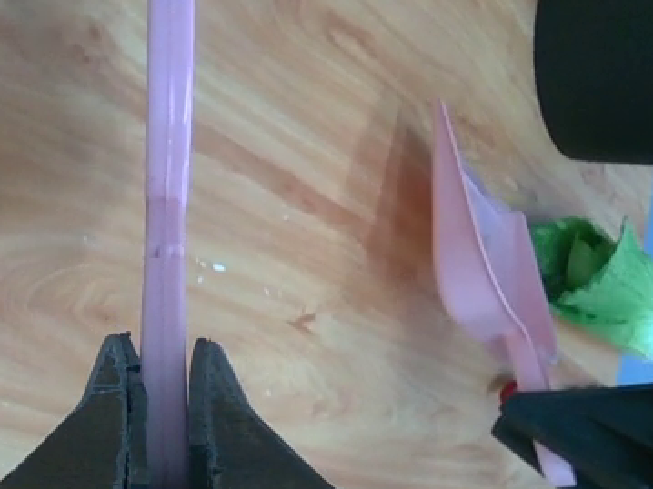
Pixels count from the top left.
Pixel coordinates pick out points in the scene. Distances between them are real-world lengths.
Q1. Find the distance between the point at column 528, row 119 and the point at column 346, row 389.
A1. 28.5 cm

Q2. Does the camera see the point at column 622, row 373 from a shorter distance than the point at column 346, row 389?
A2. no

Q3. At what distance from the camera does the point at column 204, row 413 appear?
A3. 10.2 cm

